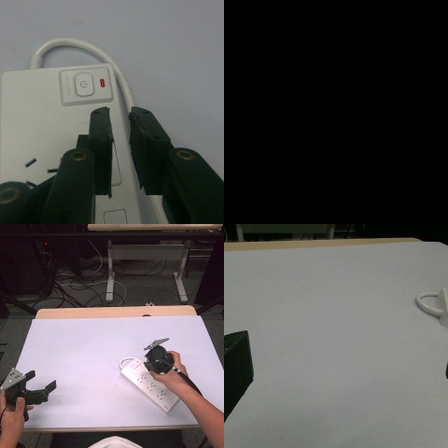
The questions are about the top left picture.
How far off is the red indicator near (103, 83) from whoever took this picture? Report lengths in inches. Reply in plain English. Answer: The distance between the lens and the red indicator near (103, 83) is 6.0 in.
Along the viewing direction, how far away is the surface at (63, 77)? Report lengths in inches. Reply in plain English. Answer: The z-distance from the camera to the surface at (63, 77) is 5.9 in.
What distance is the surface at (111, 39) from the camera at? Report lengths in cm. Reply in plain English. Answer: The surface at (111, 39) appears at a camera distance of 19.7 cm.
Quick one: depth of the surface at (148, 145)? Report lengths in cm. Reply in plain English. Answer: Looking through the camera, the surface at (148, 145) is about 7.9 cm away.
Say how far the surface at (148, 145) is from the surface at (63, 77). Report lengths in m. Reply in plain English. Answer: distance from the surface at (148, 145) to the surface at (63, 77) is roughly 0.095 m
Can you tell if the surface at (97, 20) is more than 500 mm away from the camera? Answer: Nope
